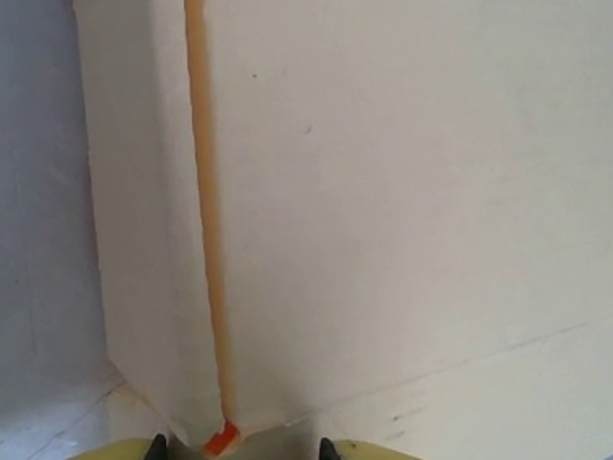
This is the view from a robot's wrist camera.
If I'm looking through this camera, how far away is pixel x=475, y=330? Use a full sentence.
In camera coordinates, pixel x=475, y=330 has a depth of 11.2 cm.
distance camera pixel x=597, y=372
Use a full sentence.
The estimated depth of pixel x=597, y=372 from the camera is 13.8 cm.
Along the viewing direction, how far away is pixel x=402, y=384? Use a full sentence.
Along the camera's viewing axis, pixel x=402, y=384 is 10.4 cm out.
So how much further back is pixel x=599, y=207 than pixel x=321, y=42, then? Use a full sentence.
The depth gap between pixel x=321, y=42 and the farther pixel x=599, y=207 is 4.3 cm.
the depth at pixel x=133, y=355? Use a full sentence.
The distance between the lens and pixel x=133, y=355 is 9.7 cm.
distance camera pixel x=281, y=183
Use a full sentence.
The z-distance from the camera to pixel x=281, y=183 is 8.5 cm.
